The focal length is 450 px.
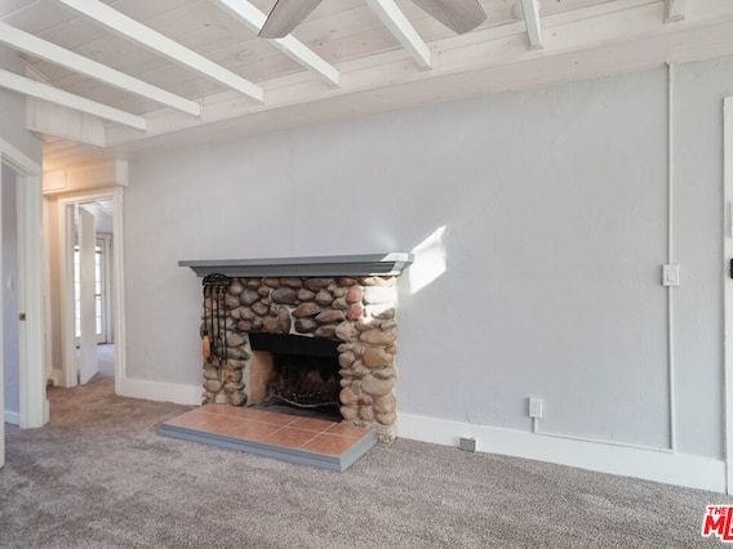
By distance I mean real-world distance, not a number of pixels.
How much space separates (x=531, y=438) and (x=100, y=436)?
2.94m

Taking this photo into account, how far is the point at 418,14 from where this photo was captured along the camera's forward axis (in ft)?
8.09

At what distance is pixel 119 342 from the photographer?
4.28 meters

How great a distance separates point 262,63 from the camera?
2936 millimetres

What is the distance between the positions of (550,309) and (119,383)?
3.93m

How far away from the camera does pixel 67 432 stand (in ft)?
10.6

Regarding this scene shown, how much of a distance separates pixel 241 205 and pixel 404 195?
144 centimetres

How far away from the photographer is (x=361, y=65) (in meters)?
2.82

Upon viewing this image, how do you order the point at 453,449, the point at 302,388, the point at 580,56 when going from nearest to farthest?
the point at 580,56, the point at 453,449, the point at 302,388

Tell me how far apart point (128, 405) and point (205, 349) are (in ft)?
3.33

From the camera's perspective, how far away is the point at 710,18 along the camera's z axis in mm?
2128

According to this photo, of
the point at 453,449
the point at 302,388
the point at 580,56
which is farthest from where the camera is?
the point at 302,388

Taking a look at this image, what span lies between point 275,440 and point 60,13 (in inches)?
113

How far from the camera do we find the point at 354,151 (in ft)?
10.8

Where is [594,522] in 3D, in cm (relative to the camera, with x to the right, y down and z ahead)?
(105, 114, 211)

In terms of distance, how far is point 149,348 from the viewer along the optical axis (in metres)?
4.16

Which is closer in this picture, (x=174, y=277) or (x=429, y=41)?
(x=429, y=41)

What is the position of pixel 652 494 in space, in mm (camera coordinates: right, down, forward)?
(1480, 1142, 2386)

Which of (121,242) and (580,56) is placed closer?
(580,56)

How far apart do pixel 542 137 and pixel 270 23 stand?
5.91ft

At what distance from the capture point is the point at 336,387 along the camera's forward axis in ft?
12.0

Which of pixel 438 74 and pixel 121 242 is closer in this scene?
pixel 438 74

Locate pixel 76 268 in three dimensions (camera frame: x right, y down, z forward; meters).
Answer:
(-3.40, -0.07, 5.14)
